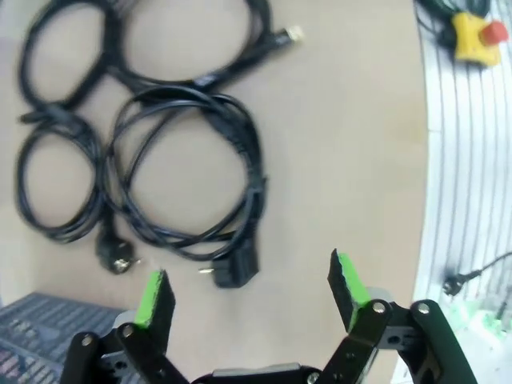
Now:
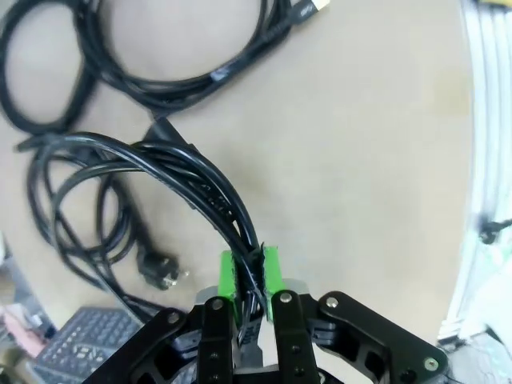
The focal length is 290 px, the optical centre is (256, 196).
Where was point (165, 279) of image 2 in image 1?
[117, 262]
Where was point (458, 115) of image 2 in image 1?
[413, 143]
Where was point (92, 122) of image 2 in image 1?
[91, 108]
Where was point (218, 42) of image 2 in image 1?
[209, 58]
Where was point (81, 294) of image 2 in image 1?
[37, 277]
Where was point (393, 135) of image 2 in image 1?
[348, 154]
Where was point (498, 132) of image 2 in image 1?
[465, 185]
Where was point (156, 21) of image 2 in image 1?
[164, 34]
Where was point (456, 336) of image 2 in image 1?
out of view
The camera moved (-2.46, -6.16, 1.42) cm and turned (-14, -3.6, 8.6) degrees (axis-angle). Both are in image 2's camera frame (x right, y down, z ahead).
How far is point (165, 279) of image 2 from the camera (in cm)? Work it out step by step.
Same point in image 1: (117, 262)
Lens distortion: too large to triangulate
Depth by eye ≈ 26.2 cm
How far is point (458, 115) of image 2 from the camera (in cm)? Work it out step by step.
Same point in image 1: (413, 143)
Lens distortion: too large to triangulate
Depth by eye ≈ 20.4 cm
